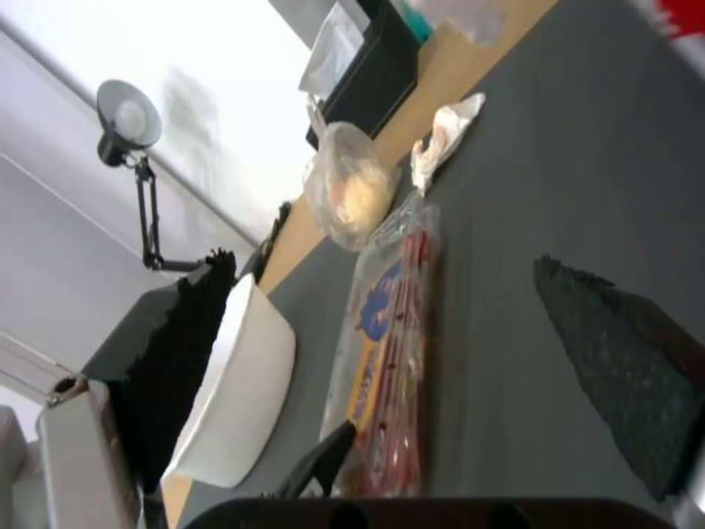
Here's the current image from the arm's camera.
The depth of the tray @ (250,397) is 41.1 cm.
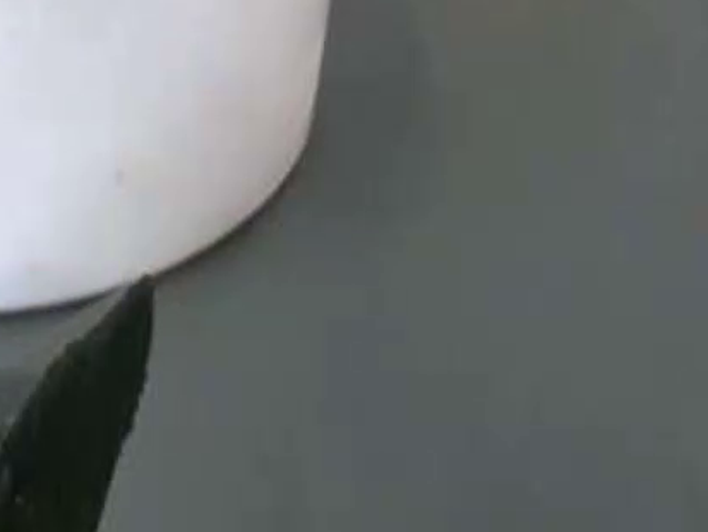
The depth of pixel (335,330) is 23.2 cm.
